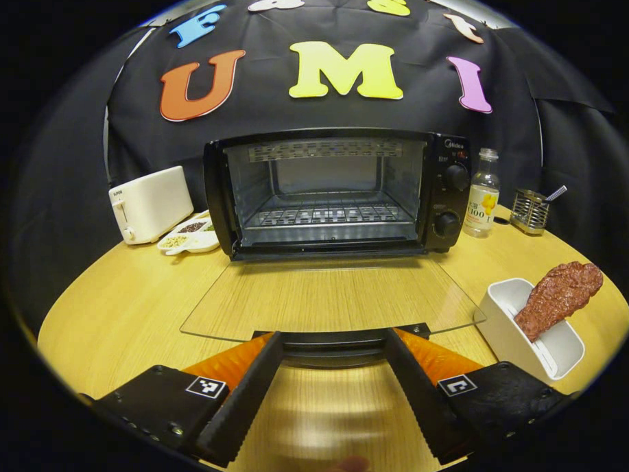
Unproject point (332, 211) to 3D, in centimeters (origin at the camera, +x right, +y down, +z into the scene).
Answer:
(2.9, -4.5, 35.6)

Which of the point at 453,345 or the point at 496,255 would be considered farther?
the point at 496,255

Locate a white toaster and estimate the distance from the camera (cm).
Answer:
(149, 204), 37.1 cm

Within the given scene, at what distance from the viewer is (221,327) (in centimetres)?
19.4

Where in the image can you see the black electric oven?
(337,190)

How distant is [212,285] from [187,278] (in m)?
0.055

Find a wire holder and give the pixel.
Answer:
[529, 210]

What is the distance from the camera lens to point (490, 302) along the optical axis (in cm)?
14.1

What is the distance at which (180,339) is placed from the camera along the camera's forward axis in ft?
0.569

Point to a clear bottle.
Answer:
(480,204)

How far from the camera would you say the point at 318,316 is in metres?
0.204

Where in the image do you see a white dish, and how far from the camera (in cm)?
[509, 327], 10.8 cm

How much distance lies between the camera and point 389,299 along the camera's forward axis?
219 mm

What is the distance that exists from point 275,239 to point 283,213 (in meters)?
0.071

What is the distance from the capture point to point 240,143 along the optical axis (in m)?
0.223

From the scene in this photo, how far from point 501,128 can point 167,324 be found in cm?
104.1

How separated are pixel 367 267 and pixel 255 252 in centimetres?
15.5

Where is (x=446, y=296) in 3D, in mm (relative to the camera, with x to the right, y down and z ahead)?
(149, 78, 209)

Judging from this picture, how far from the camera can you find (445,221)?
0.240 metres

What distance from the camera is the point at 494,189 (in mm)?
276

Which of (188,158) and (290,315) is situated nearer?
(290,315)
